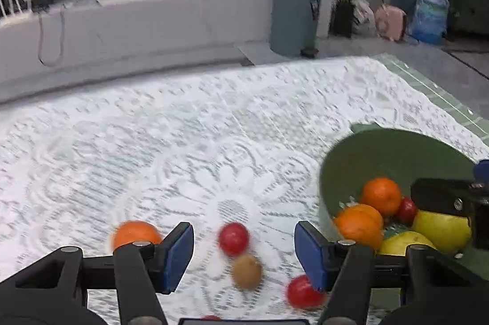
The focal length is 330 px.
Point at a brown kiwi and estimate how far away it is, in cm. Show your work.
Location: (246, 271)
Opposite edges: (230, 271), (262, 271)
Size in pixels = 262 - 230 = 32 px
Physical size ≈ 2.6 cm
Distance from the camera = focal length * physical size / size in pixels = 330 * 2.6 / 32 = 26.8 cm
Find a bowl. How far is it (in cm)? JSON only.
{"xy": [397, 148], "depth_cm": 33.1}
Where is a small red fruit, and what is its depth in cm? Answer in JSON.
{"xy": [404, 210], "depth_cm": 31.8}
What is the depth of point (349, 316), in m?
0.063
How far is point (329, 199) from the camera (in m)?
0.300
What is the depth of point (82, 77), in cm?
146.4
